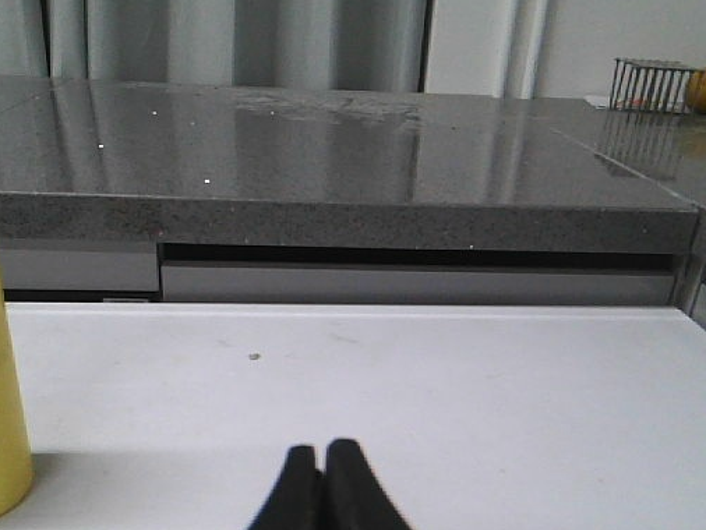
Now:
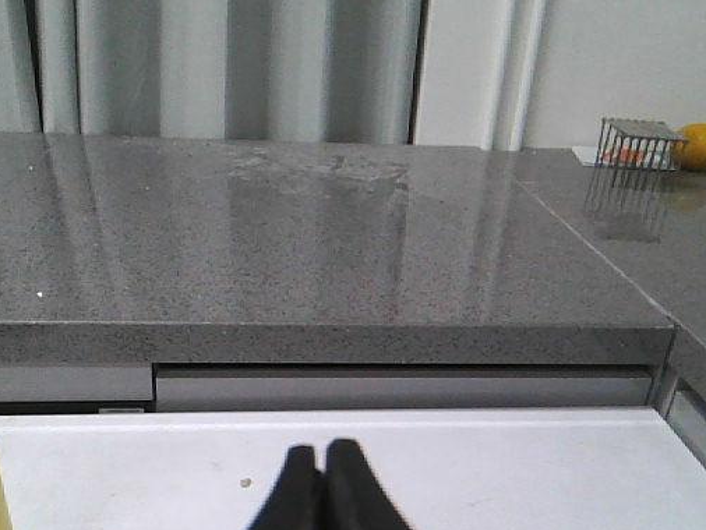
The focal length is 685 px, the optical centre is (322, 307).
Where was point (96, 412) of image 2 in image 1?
[100, 301]
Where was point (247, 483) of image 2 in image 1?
[256, 357]
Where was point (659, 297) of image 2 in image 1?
[682, 191]
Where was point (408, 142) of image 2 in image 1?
[418, 92]
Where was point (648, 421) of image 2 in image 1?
[672, 318]
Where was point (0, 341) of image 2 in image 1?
[1, 214]
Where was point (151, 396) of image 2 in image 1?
[156, 287]
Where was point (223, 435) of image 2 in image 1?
[231, 321]
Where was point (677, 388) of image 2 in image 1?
[702, 280]
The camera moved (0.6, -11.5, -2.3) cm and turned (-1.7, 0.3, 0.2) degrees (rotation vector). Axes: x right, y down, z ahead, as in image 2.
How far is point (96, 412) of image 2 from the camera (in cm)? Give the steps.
Same point in image 1: (100, 301)
Lens distortion: small
Corrected for the turn = (100, 301) rotated by (1.7, -0.3, -0.2) degrees = (96, 281)
Parallax in y = 281 − 412 = -131 px
Pixels from centre = 281 − 307 = -26 px
Depth = (focal length × move down − pixels from centre × move ahead) / parallax = (685 × (-11.5) − (-26) × (-2.3)) / (-131) = (-7877.5 − 59.8) / (-131) = -7937.3 / (-131) = 60.6 cm
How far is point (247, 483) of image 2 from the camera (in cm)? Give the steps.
Same point in image 1: (256, 357)
Lens distortion: small
Corrected for the turn = (256, 357) rotated by (1.7, -0.3, -0.2) degrees = (253, 337)
Parallax in y = 337 − 483 = -146 px
Pixels from centre = 337 − 307 = 30 px
Depth = (focal length × move down − pixels from centre × move ahead) / parallax = (685 × (-11.5) − 30 × (-2.3)) / (-146) = (-7877.5 − (-69)) / (-146) = -7808.5 / (-146) = 53.5 cm
